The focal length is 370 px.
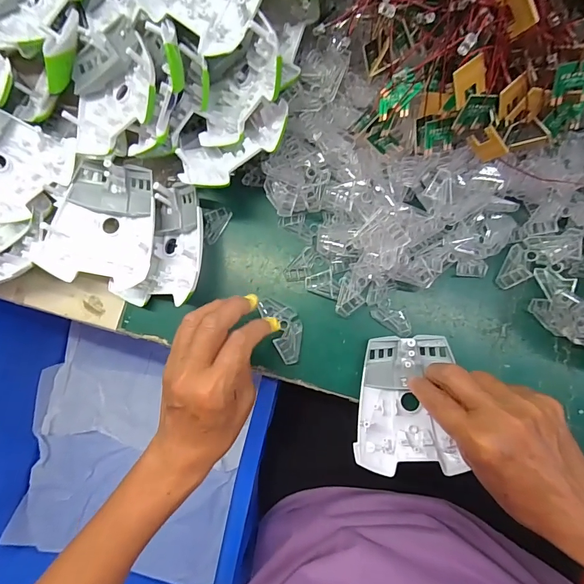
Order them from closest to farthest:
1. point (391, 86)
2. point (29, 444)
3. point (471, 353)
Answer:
point (391, 86)
point (471, 353)
point (29, 444)

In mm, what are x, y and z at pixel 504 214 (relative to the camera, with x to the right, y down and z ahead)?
(188, -69, 326)

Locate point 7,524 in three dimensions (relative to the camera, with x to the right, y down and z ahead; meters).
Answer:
(-0.531, 0.434, 0.686)

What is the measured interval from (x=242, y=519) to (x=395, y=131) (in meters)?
0.39

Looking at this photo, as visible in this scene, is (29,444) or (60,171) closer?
(60,171)

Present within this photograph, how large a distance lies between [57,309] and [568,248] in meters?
0.47

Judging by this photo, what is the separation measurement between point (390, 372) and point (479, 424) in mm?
96

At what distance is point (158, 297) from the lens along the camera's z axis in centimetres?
35.2

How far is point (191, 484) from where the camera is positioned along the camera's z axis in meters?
0.28

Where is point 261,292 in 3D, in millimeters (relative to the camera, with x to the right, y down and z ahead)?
(-29, 1, 347)

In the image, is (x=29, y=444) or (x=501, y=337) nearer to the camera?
(x=501, y=337)

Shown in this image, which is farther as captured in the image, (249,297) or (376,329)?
(376,329)

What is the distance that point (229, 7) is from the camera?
294 millimetres

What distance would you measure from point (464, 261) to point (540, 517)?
0.639 ft

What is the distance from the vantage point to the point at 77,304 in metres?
0.35

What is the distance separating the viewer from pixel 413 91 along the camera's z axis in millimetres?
282

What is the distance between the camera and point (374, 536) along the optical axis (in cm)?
35.6

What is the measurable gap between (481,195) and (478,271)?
66 mm

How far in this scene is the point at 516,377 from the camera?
31.9cm

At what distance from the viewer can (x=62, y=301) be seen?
35.7 centimetres

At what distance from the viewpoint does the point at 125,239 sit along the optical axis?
33.5cm

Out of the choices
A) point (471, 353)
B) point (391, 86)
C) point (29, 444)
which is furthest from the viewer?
point (29, 444)

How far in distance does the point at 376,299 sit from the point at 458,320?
0.07 meters
